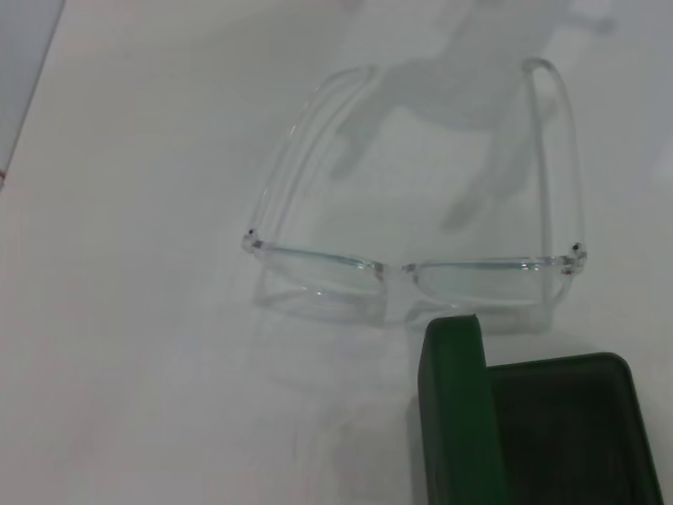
point (239, 243) vs point (605, 238) farther	point (239, 243)
farther one between point (571, 218) and point (215, 197)	point (215, 197)
point-to-point distance point (607, 64)–point (239, 243)	20.8 centimeters
distance from camera to point (557, 248)	28.7 centimeters
